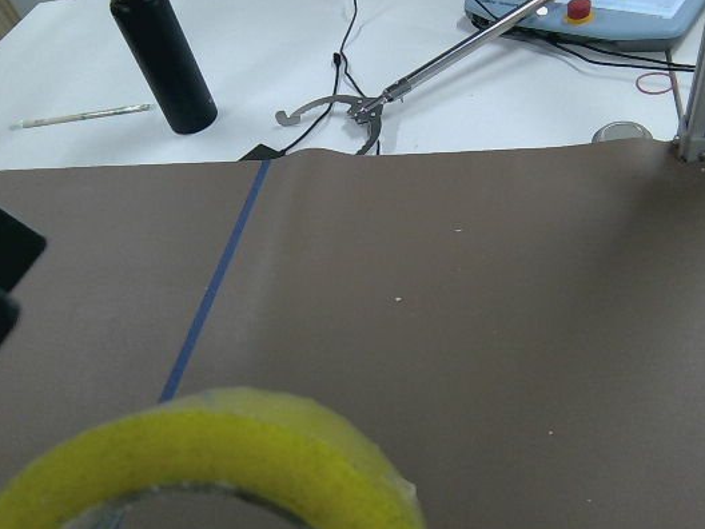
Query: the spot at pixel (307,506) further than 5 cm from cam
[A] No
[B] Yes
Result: B
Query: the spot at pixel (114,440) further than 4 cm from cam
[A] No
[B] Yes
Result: B
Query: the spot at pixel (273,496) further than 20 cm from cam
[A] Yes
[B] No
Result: B
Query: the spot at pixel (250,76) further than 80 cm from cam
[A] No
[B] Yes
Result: B
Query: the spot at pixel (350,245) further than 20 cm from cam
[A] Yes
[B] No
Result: A
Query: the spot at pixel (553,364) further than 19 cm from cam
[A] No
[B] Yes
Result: B
